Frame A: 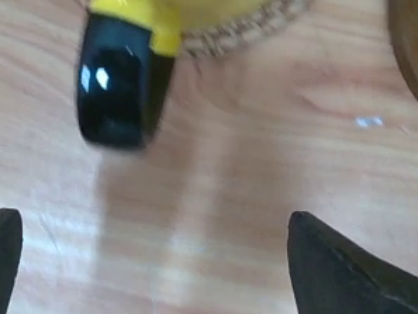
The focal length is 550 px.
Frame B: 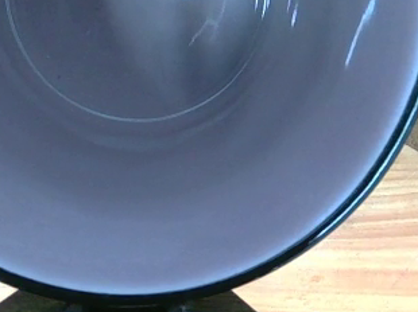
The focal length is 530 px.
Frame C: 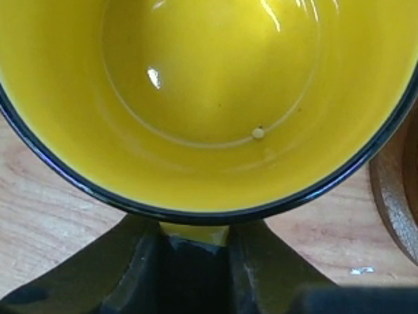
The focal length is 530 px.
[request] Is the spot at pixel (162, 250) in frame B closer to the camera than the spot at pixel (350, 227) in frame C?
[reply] Yes
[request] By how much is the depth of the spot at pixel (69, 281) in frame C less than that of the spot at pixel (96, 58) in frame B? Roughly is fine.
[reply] 47 millimeters
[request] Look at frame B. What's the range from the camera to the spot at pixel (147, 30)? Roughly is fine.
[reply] 133 millimeters
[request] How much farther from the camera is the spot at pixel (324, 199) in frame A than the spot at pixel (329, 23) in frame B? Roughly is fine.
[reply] 99 millimeters
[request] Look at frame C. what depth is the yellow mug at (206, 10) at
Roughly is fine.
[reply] 146 millimeters
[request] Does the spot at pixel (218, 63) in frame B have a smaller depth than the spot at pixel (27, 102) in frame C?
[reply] No
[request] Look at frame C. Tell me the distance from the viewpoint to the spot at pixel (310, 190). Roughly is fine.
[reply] 101 millimeters
